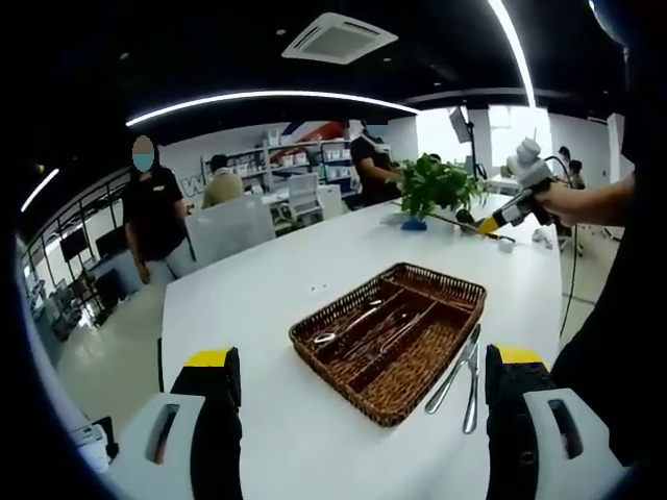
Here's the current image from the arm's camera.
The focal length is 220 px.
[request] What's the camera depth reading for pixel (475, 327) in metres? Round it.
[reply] around 0.4 m
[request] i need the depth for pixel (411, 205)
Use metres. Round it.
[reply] around 0.8 m
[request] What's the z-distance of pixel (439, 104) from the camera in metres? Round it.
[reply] around 4.5 m
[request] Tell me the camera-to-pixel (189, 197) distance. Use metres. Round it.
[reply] around 4.2 m
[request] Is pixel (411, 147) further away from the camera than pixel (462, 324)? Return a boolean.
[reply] true
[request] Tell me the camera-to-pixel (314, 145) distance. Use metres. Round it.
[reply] around 5.4 m
